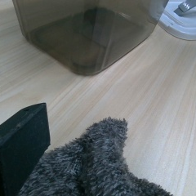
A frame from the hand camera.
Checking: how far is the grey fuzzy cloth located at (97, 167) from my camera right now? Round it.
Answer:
11 centimetres
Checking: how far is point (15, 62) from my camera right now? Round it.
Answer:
22 centimetres
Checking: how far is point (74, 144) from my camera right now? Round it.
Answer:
15 centimetres
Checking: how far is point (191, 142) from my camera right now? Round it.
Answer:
18 centimetres
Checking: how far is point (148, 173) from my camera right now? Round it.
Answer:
15 centimetres
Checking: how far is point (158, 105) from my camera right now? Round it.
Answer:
20 centimetres
